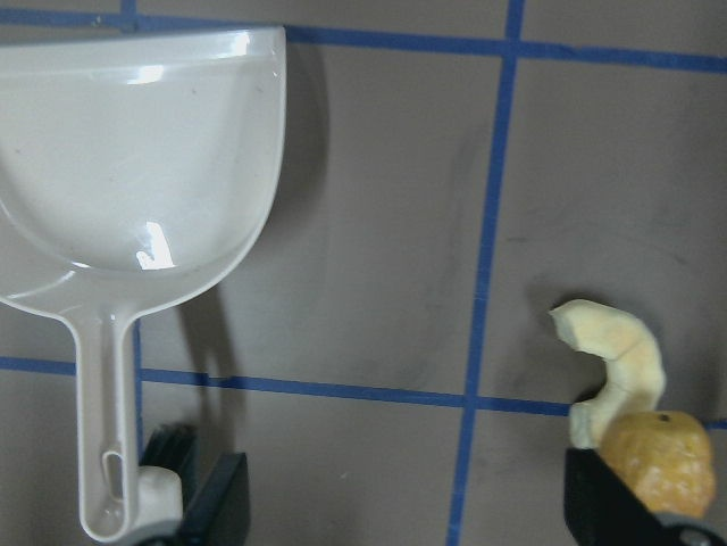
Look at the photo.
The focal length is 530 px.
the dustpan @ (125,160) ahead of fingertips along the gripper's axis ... 19.4 centimeters
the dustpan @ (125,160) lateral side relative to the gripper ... left
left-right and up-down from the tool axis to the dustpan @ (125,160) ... left: 17.1 centimeters / up: 11.2 centimeters
